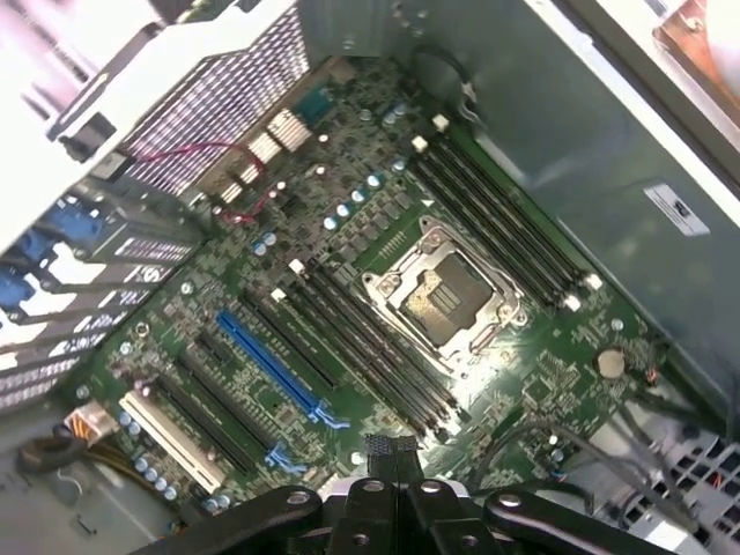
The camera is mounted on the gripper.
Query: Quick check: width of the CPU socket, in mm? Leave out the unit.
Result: 86
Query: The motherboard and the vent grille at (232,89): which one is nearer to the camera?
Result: vent grille
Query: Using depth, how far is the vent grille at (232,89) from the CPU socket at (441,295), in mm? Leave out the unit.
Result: 184
